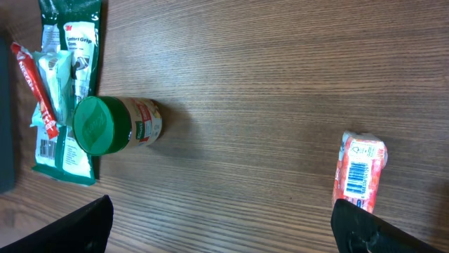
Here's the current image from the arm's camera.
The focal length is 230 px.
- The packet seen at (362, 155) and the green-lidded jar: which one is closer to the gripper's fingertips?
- the packet
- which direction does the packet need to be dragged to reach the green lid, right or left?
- left
